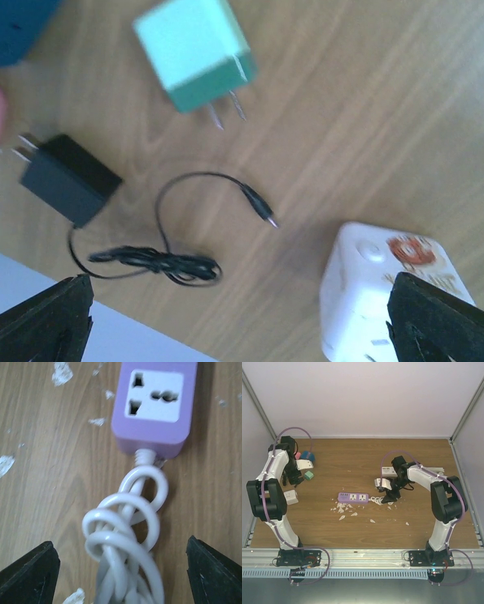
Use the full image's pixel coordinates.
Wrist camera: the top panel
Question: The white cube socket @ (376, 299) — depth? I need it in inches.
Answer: The camera is 5.7 inches from the white cube socket @ (376, 299).

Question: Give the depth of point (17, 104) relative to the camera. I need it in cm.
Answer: The camera is 19.6 centimetres from point (17, 104).

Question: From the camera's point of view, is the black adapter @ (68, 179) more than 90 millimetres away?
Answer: Yes.

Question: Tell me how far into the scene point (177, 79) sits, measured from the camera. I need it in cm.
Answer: Close to 14.3 centimetres.

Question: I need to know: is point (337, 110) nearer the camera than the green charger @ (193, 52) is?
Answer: No.

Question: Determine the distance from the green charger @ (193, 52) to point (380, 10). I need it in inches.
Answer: Approximately 3.3 inches.

